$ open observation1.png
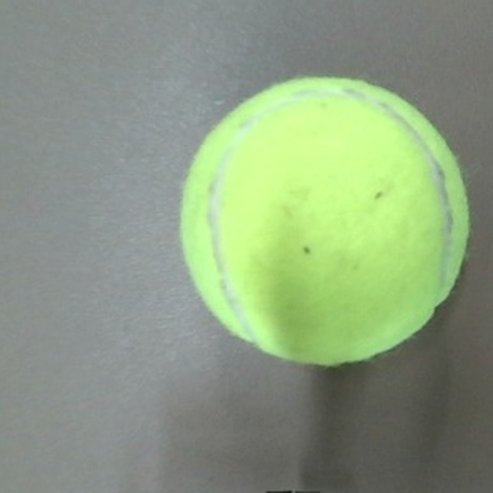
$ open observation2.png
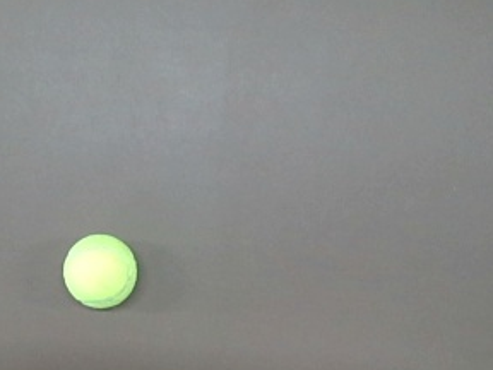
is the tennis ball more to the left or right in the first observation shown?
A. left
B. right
B
